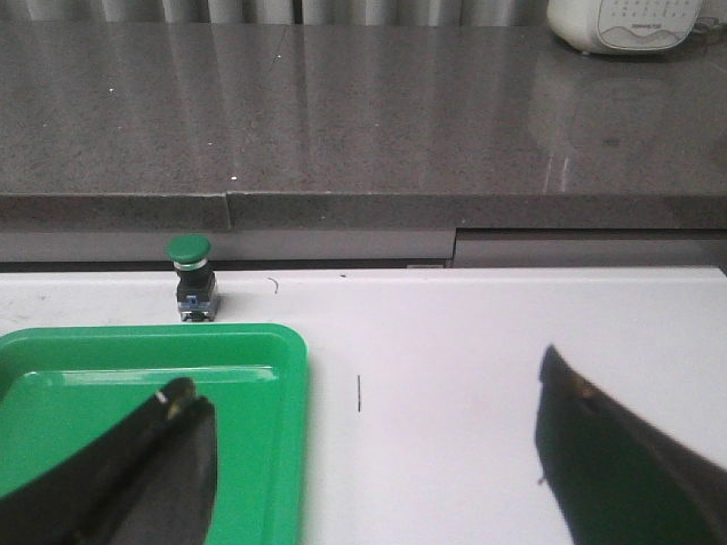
Quick one: depth of the spot at pixel (714, 147)?
(A) 41cm
(B) 63cm
(C) 97cm
(D) 26cm
B

What's the depth of the spot at pixel (529, 480) in this frame?
(A) 111cm
(B) 40cm
(C) 67cm
B

Give me the depth of the spot at pixel (545, 63).
(A) 370cm
(B) 87cm
(C) 42cm
(D) 179cm
B

Nearer to camera: the spot at pixel (645, 337), or the spot at pixel (591, 433)?
(A) the spot at pixel (645, 337)
(B) the spot at pixel (591, 433)
B

